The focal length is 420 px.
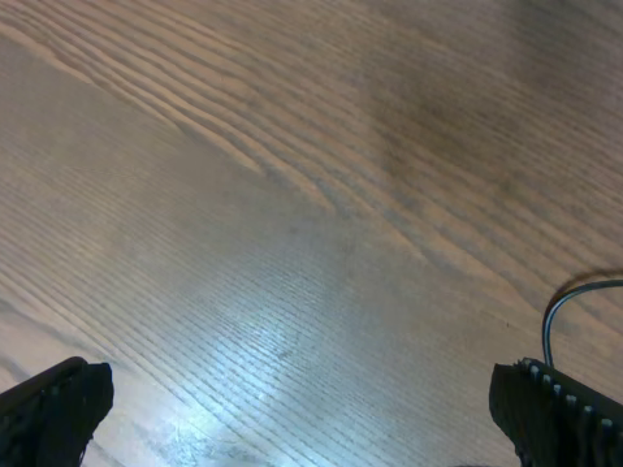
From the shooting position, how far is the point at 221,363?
31.5 centimetres

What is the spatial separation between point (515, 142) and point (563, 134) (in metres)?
0.032

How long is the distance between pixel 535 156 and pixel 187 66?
262 mm

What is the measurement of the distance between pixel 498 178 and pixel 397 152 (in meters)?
0.072

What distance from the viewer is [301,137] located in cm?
31.1

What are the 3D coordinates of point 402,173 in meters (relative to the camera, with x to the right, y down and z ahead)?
(0.064, -0.042, 0.301)

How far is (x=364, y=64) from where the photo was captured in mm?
307

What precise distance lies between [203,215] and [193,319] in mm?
79

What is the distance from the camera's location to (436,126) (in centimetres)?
29.9

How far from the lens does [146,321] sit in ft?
1.058

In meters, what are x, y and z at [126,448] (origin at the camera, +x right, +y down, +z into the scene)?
(-0.144, 0.167, 0.323)

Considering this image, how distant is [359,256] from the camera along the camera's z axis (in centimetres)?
30.4

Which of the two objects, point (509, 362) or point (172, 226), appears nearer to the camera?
point (509, 362)

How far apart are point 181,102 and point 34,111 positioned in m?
0.128

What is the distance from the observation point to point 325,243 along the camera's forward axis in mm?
307

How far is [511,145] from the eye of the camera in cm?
29.3

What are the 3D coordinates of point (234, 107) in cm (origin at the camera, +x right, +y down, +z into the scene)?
(-5.8, -9.5, 31.8)

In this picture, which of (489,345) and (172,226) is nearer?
(489,345)

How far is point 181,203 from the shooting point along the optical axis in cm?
32.1

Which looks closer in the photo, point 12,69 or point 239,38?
point 239,38

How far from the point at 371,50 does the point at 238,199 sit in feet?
0.478
